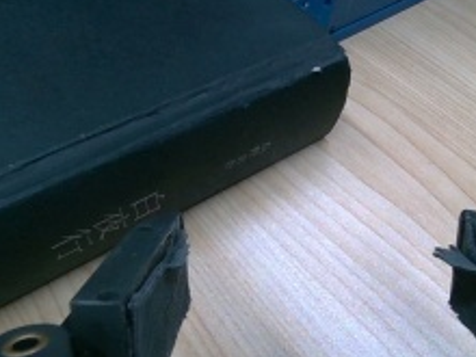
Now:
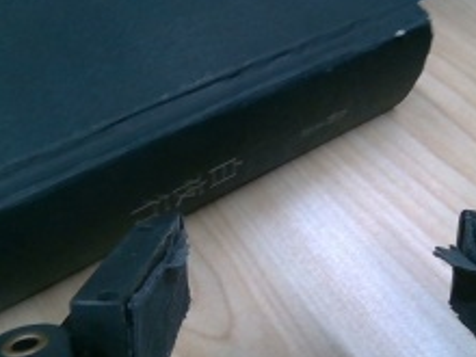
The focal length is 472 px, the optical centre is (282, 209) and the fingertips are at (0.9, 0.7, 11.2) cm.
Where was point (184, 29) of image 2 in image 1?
[106, 70]
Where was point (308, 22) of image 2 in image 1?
[227, 61]
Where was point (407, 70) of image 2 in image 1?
[329, 103]
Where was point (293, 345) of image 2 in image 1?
out of view
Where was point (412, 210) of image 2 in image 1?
[339, 236]
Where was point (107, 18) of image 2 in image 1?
[30, 61]
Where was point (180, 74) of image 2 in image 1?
[99, 114]
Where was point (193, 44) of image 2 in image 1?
[113, 85]
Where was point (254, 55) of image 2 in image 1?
[172, 94]
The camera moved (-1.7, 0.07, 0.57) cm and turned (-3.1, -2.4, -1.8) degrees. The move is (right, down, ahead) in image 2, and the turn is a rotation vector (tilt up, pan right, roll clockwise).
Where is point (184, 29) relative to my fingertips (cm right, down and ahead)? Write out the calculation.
Same point in image 1: (106, 70)
Lens distortion: small
Corrected for the turn = (106, 70) rotated by (3.1, 2.4, 1.8) degrees = (130, 39)
Disparity in x = 130 - 184 = -54 px
Pixels from centre = 130 - 282 = -152 px
Depth = (focal length * move right - pixels from centre * move ahead) / disparity = (472 * (-1.7) - (-152) * 0.57) / (-54) = (-802.4 - (-86.64)) / (-54) = -715.76 / (-54) = 13.3 cm
Right of the camera = (x - centre x) * depth / focal length = (184 - 282) * 13.3 / 472 = -2.8 cm
Down from the camera = (y - centre y) * depth / focal length = (29 - 209) * 13.3 / 472 = -5.1 cm
Offset = (right, down, depth) - fingertips = (-2.8, -5.1, 13.3) - (0.9, 0.7, 11.2) = (-3.7, -5.8, 2.1) cm
Between the fingers? no
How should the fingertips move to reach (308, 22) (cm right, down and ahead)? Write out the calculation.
Same point in image 1: (227, 61)
Lens distortion: small
Corrected for the turn = (227, 61) rotated by (3.1, 2.4, 1.8) degrees = (251, 32)
Disparity in x = 251 - 308 = -57 px
Pixels from centre = 251 - 282 = -31 px
Depth = (focal length * move right - pixels from centre * move ahead) / disparity = (472 * (-1.7) - (-31) * 0.57) / (-57) = (-802.4 - (-17.67)) / (-57) = -784.73 / (-57) = 13.8 cm
Right of the camera = (x - centre x) * depth / focal length = (308 - 282) * 13.8 / 472 = 0.8 cm
Down from the camera = (y - centre y) * depth / focal length = (22 - 209) * 13.8 / 472 = -5.5 cm
Offset = (right, down, depth) - fingertips = (0.8, -5.5, 13.8) - (0.9, 0.7, 11.2) = (-0.1, -6.2, 2.6) cm
Between the fingers? no
